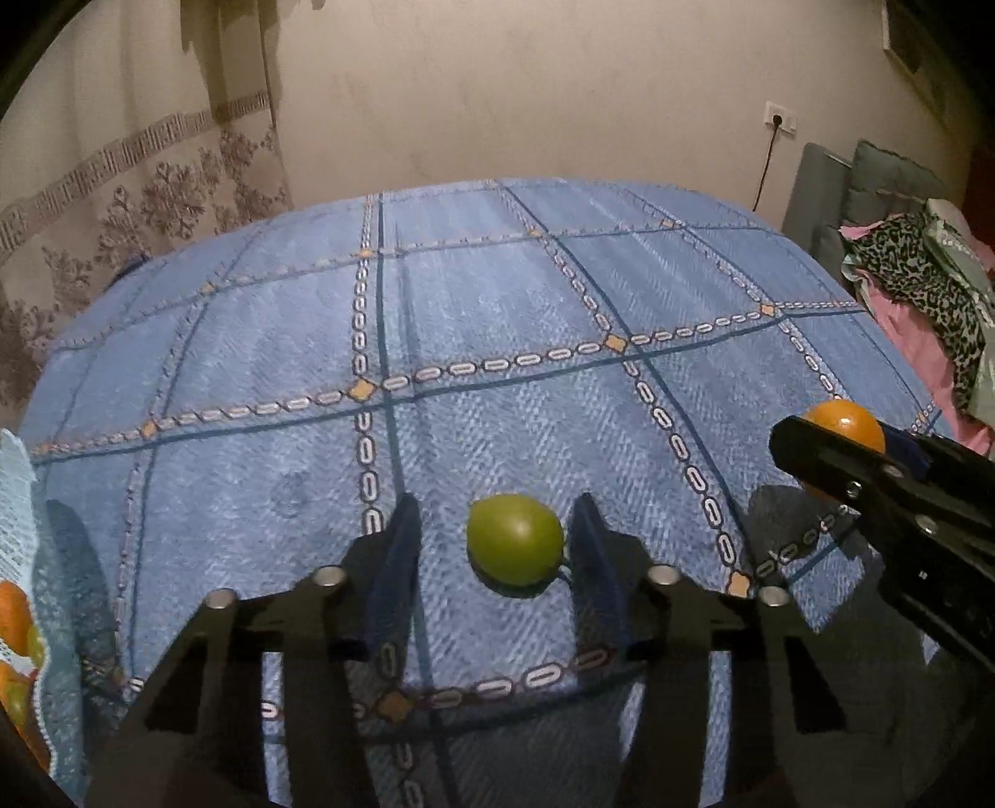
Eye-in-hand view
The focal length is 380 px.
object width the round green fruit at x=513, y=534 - 3 centimeters
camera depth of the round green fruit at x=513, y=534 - 10 centimeters
